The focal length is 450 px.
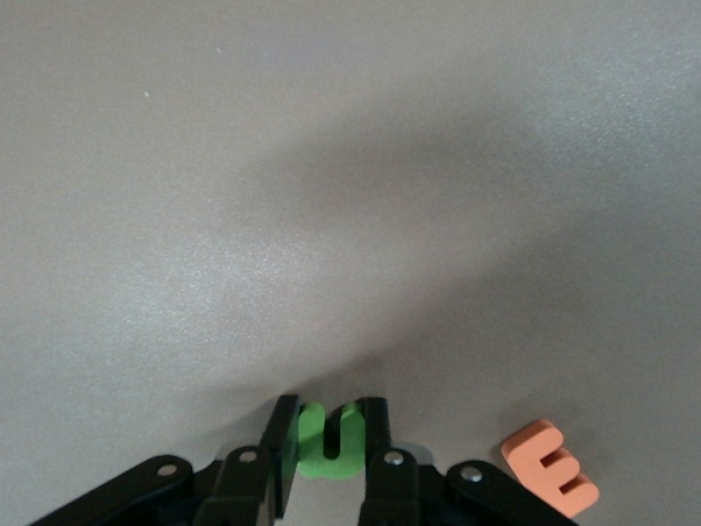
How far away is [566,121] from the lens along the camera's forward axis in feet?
0.491

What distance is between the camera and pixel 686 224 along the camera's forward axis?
151 mm

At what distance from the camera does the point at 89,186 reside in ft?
0.509

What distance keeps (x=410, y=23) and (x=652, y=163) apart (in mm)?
94

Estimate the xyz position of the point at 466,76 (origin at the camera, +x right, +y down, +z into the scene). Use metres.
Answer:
(0.039, -0.062, 0.149)

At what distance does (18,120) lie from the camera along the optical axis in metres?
0.154

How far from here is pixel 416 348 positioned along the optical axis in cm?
15.6

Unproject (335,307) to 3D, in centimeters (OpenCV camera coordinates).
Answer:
(-0.5, 1.5, 15.6)

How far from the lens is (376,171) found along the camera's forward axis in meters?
0.152

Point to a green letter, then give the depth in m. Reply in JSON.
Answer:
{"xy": [331, 464], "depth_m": 0.148}

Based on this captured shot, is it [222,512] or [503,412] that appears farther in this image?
[503,412]

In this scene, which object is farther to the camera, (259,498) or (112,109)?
(112,109)

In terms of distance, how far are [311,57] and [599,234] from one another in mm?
114

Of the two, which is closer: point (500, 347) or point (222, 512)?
point (222, 512)

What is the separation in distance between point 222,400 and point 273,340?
0.028 meters

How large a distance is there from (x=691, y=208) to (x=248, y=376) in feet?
0.535

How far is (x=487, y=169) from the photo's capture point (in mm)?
151

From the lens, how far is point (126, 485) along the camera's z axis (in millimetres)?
104
